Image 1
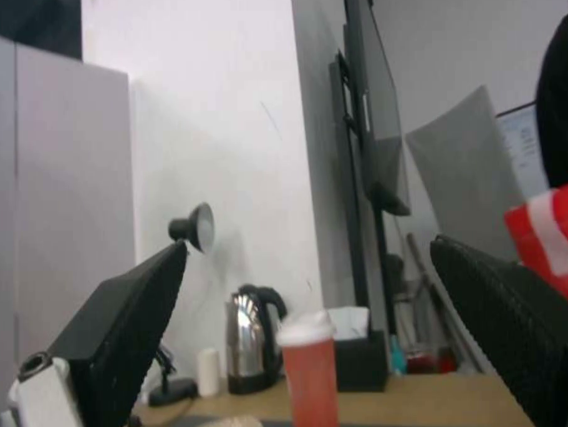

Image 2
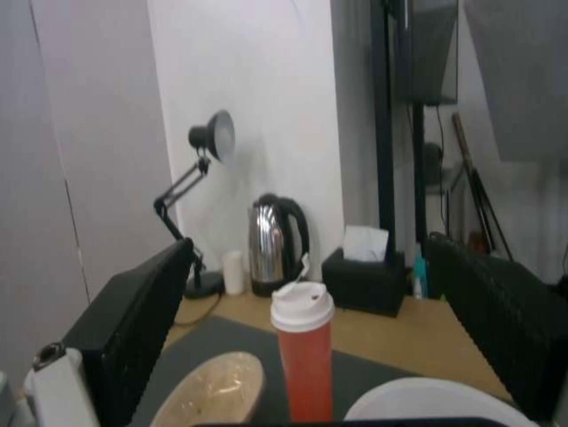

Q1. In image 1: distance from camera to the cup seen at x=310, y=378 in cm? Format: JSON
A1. {"value_cm": 40.8}

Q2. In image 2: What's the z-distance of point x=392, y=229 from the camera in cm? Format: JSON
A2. {"value_cm": 91.1}

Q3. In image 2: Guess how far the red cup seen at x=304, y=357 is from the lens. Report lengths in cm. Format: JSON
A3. {"value_cm": 37.3}

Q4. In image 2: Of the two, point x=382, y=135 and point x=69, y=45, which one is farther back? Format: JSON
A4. {"value": "point x=69, y=45"}

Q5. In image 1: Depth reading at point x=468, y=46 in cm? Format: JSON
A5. {"value_cm": 276.8}

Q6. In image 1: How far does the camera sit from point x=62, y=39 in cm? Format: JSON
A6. {"value_cm": 412.3}

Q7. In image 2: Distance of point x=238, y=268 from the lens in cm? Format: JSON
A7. {"value_cm": 93.0}

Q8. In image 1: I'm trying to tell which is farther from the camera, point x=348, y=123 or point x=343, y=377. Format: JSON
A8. {"value": "point x=348, y=123"}

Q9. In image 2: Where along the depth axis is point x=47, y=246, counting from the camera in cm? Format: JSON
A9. {"value_cm": 107.8}

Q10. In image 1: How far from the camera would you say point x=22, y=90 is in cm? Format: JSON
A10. {"value_cm": 113.6}

